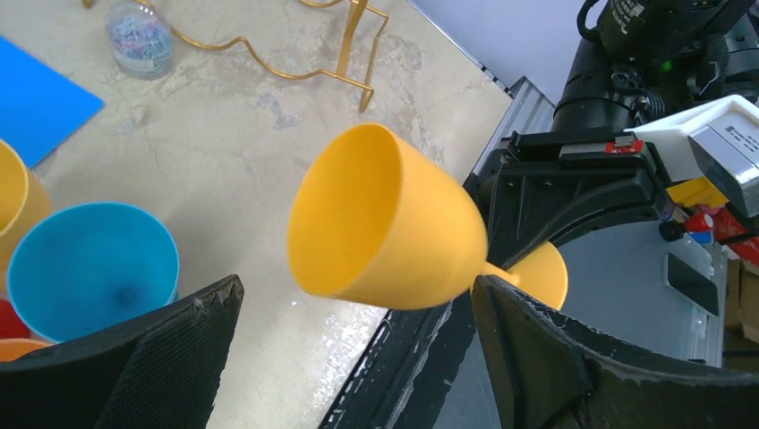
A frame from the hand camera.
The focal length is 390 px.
Is the blue cup at (93,267) at a distance of at most 50 cm from the gripper's fingertips, in a straight line?
=> Yes
Can you confirm whether the gripper is to the right of the yellow cup at (24,200)?
=> Yes
Given the blue cup at (93,267), is the yellow cup at (24,200) down or up from it in the picture?
=> up
